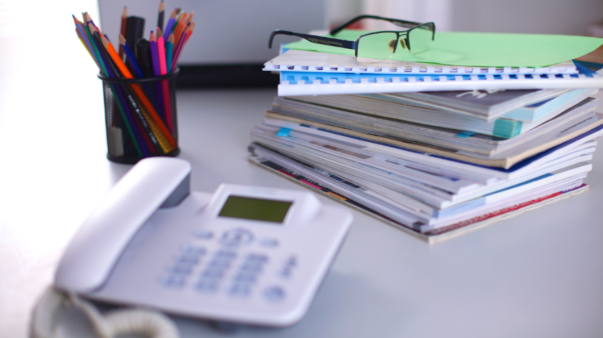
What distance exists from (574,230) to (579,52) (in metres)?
0.23

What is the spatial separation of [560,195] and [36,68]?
104cm

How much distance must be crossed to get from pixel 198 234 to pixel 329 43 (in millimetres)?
306

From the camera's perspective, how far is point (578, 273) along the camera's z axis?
1.32 ft

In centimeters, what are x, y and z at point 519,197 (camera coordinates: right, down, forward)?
(24, 3, 51)

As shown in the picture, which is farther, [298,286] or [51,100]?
[51,100]

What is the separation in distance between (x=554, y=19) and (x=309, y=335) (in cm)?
150

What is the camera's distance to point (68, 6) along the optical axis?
1.02 m

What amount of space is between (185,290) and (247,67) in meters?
0.74

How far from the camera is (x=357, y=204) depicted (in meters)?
0.52

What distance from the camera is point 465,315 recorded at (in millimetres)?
348

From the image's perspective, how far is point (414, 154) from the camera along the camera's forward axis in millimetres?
495

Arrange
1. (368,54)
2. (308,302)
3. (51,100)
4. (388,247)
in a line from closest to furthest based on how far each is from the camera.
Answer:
(308,302)
(388,247)
(368,54)
(51,100)

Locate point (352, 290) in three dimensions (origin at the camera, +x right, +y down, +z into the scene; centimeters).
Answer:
(4, 10, 38)

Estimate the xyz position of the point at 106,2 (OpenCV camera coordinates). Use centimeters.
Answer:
(-39, -34, 93)

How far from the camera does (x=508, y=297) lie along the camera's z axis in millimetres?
369

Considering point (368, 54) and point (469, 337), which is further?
point (368, 54)

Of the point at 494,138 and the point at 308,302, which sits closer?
the point at 308,302

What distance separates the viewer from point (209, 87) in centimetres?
101

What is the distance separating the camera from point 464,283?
39cm

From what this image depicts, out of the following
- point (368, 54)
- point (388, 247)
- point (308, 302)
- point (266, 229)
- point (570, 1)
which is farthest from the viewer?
point (570, 1)

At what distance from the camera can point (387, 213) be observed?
0.49 metres

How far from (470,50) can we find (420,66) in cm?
14
